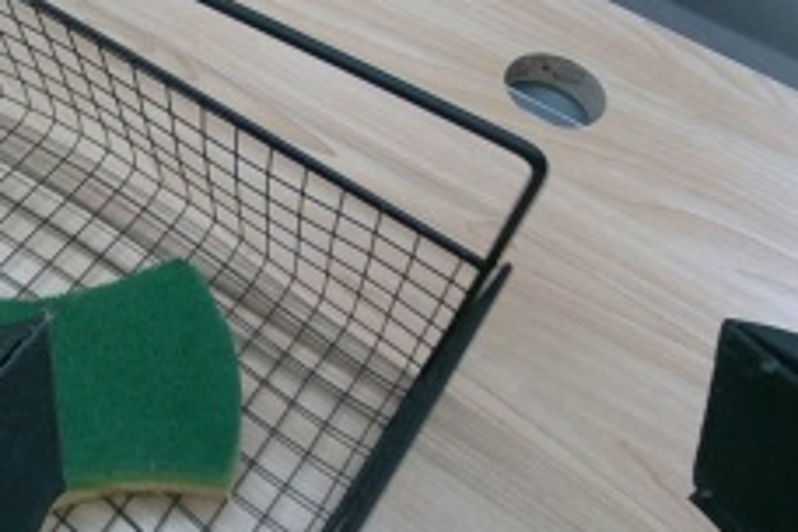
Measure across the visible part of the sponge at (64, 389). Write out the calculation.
Real span ≈ 6.3 cm
Opposite edges: (63, 294), (67, 501)
Span in pixels = √((67 - 63)² + (501 - 294)²) = 207 px
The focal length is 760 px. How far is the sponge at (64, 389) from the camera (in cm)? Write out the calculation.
Depth = focal length × real span / span in pixels = 760 × 6.3 / 207 = 23.1 cm
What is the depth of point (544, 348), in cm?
28.3
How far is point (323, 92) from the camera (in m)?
0.338
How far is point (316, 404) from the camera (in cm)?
25.9
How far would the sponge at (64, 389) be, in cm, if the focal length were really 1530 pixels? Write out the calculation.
Depth = focal length × real span / span in pixels = 1530 × 6.3 / 207 = 46.6 cm
